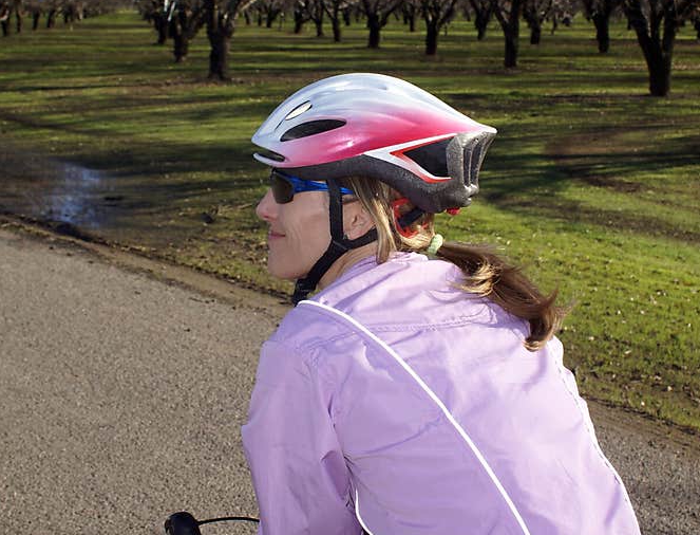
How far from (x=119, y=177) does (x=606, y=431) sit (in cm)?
987

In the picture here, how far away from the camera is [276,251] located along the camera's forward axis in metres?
2.45

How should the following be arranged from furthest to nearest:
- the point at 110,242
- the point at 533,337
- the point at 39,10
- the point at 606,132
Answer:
the point at 39,10 > the point at 606,132 > the point at 110,242 > the point at 533,337

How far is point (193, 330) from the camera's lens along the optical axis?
7.30 meters

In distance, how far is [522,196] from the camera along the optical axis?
12920 mm

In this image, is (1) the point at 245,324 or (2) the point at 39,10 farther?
(2) the point at 39,10

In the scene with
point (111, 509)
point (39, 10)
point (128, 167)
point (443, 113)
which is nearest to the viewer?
point (443, 113)

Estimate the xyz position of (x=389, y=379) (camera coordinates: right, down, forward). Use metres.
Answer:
(0.07, 0.20, 1.81)

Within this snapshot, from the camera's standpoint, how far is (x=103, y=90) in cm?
2825

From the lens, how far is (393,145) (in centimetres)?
233

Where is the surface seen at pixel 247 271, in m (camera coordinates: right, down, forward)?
(-0.89, 0.03, 8.90)

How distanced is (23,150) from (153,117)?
5267 millimetres

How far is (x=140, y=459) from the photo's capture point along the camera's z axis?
5.25 metres

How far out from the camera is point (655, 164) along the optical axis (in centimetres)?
1601

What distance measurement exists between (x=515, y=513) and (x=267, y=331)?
5605mm

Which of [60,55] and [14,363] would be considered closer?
[14,363]

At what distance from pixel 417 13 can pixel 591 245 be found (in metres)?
67.7

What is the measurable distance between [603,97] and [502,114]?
4.81 metres

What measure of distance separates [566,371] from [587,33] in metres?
72.8

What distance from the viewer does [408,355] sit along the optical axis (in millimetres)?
1844

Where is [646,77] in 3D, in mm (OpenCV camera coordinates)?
(9666, -6174, 33293)

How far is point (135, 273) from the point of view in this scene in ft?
29.1

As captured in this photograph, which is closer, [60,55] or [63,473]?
[63,473]
